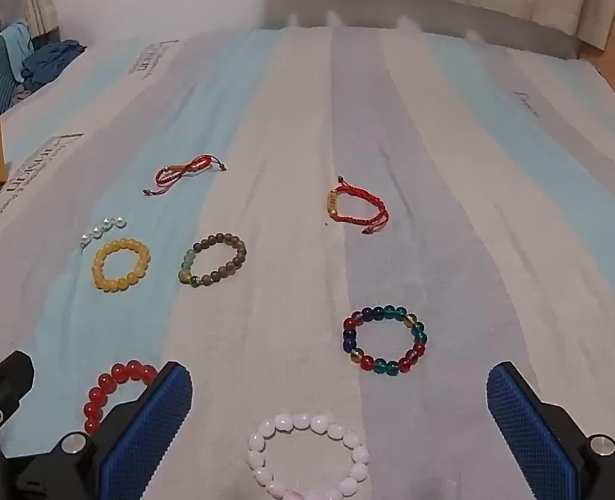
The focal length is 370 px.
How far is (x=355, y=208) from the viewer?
386mm

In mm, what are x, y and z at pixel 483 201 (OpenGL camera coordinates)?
(211, 60, -402)

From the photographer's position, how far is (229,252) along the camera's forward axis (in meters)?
0.332

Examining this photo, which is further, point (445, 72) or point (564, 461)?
point (445, 72)

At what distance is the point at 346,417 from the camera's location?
0.226 meters

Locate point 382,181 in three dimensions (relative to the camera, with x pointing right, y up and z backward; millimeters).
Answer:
(90, 84, -430)

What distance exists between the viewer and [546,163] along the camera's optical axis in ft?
1.625

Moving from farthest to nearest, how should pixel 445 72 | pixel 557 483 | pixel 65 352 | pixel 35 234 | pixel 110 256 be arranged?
pixel 445 72, pixel 35 234, pixel 110 256, pixel 65 352, pixel 557 483

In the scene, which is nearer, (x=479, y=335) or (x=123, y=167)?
(x=479, y=335)

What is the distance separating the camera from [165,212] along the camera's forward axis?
1.254 feet

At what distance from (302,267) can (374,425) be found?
152 mm

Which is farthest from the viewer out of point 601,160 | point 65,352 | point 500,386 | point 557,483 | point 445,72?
point 445,72

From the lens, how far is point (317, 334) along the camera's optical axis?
10.78 inches

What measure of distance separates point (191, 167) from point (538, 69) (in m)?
1.096

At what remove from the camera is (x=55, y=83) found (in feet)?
2.912

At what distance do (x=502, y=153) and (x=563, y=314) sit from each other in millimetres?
328

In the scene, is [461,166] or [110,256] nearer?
[110,256]

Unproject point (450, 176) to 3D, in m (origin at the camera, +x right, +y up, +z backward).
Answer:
(0.183, 0.096, -0.443)

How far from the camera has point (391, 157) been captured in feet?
1.565

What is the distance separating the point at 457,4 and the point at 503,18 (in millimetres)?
183

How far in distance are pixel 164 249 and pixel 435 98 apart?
608mm

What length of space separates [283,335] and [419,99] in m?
0.593

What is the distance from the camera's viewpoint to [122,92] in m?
0.750
